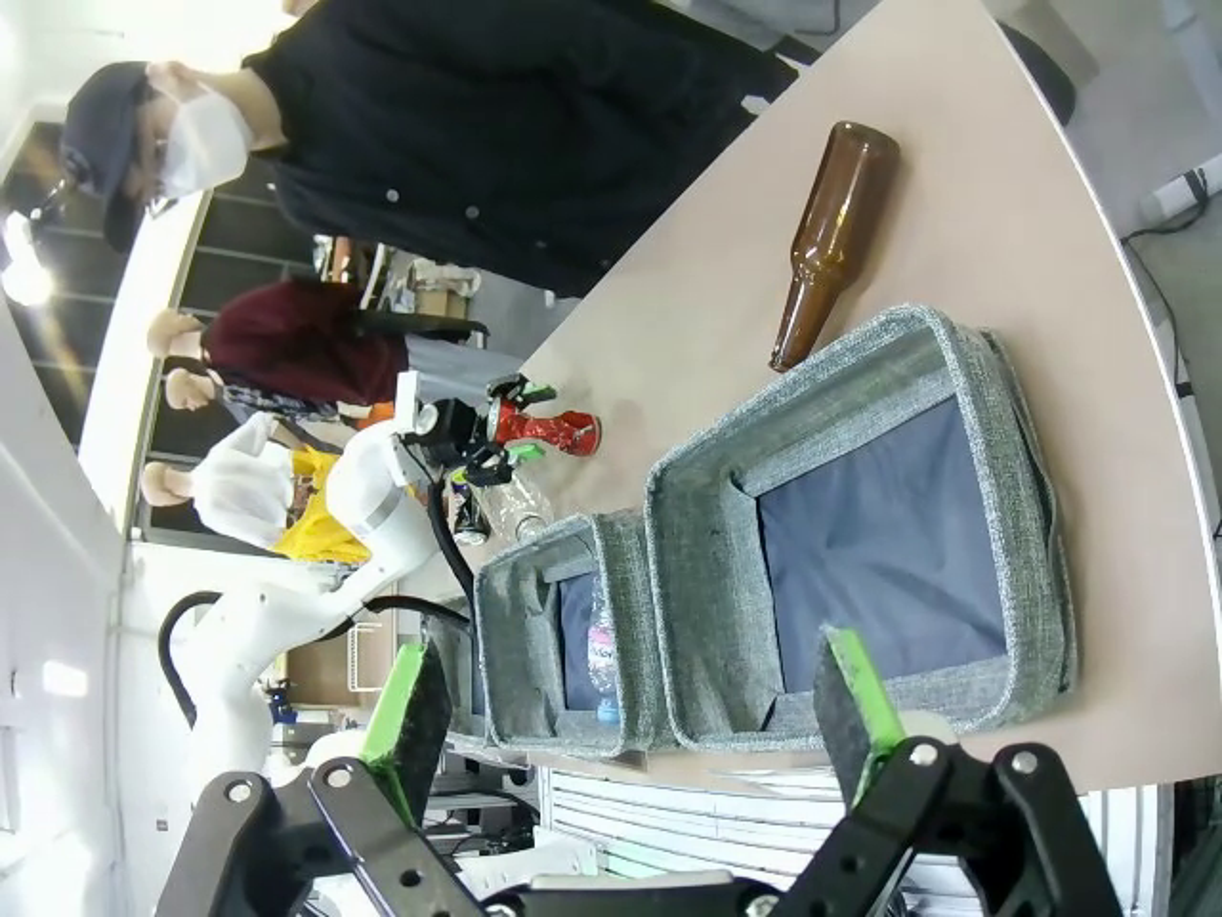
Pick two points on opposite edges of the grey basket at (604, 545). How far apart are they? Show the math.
True span: about 22.7 cm
Edges: (551, 527), (584, 756)
Apparent span = sqrt((584 - 551)^2 + (756 - 527)^2) = 231 px
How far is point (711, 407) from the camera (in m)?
0.633
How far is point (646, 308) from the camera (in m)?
0.758
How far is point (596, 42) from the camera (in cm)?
70.1
